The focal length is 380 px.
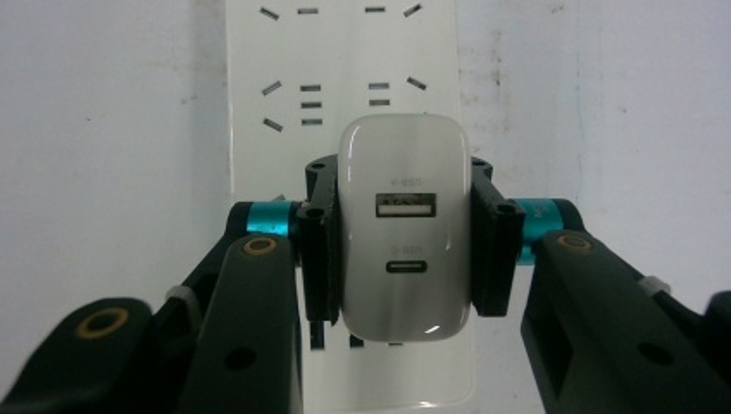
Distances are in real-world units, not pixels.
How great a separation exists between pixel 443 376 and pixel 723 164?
0.543 ft

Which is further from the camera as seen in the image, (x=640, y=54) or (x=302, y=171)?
(x=640, y=54)

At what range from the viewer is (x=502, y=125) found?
171 mm

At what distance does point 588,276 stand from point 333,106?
101 millimetres

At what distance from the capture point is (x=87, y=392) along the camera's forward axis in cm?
4.9

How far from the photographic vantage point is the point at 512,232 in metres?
0.083

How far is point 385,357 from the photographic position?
135mm

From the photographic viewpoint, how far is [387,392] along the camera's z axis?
134mm

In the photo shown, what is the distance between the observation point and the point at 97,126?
0.535ft

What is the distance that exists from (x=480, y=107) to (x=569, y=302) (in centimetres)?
12.6

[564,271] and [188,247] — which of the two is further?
[188,247]

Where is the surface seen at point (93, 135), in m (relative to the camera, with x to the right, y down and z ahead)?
(-0.119, -0.032, 0.163)

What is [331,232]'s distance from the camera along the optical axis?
0.088 meters

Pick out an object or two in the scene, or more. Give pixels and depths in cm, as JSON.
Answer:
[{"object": "white USB charger", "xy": [402, 228], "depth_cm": 9.5}]

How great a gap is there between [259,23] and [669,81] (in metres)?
0.186

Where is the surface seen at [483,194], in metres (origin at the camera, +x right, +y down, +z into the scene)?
(0.030, -0.003, 0.093)

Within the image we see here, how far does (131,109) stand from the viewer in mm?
164

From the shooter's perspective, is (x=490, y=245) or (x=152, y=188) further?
(x=152, y=188)
